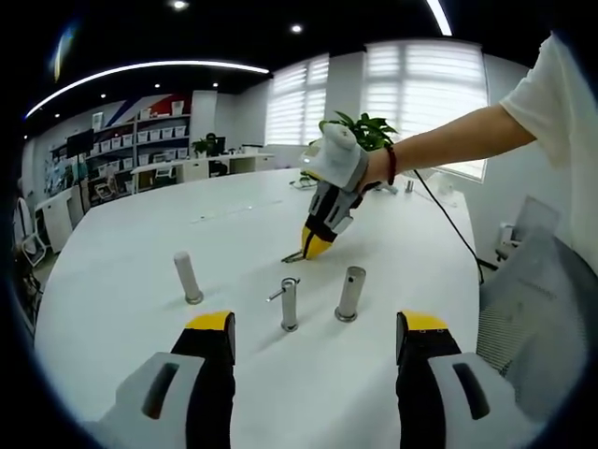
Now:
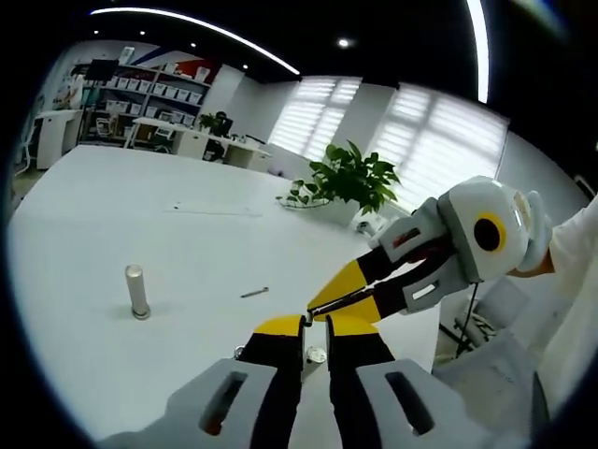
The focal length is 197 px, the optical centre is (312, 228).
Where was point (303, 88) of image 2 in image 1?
[277, 83]
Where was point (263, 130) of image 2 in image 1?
[257, 135]
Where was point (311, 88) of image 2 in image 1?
[285, 80]
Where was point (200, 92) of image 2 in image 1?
[183, 124]
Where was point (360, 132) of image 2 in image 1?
[346, 103]
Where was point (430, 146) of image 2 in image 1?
[416, 93]
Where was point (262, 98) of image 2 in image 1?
[243, 107]
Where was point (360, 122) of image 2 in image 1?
[343, 94]
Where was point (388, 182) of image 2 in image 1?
[386, 136]
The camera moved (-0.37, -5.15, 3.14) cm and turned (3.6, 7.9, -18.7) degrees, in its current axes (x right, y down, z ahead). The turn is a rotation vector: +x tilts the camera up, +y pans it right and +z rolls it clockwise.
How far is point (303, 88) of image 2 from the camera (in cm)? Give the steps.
Match in image 1: (277, 83)
Lens distortion: too large to triangulate
Depth by eye ≈ 358.0 cm
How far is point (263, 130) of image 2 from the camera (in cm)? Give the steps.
Match in image 1: (257, 135)
Lens distortion: too large to triangulate
Depth by eye ≈ 424.0 cm
